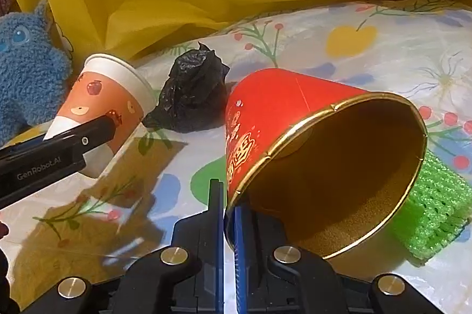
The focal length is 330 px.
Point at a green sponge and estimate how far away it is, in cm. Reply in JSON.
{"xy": [437, 208], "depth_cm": 13.7}
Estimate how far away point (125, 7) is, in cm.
44.7
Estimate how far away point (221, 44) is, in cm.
42.6
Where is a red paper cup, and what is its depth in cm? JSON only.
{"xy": [329, 157], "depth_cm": 15.6}
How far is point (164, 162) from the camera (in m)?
0.298
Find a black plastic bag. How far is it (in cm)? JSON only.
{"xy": [191, 101], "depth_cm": 29.5}
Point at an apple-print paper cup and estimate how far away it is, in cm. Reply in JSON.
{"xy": [108, 87], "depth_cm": 24.0}
